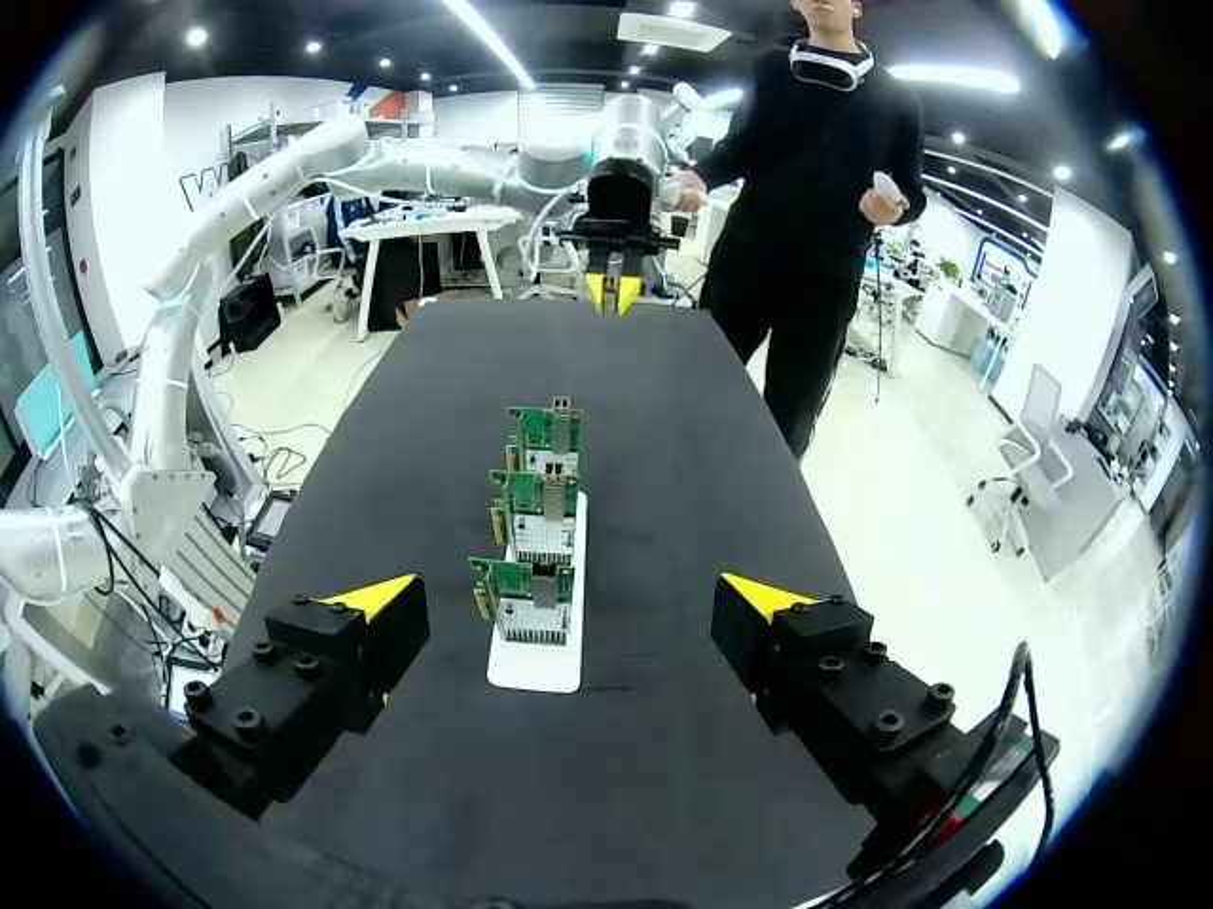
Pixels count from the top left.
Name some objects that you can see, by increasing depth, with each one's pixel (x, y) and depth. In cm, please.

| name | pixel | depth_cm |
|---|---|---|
| green circuit board | [499, 578] | 23.0 |
| green circuit board | [552, 495] | 28.7 |
| white plastic tray | [512, 665] | 30.6 |
| green circuit board | [539, 436] | 35.0 |
| white desk | [480, 220] | 182.8 |
| white desk | [893, 290] | 206.5 |
| white desk | [709, 220] | 346.8 |

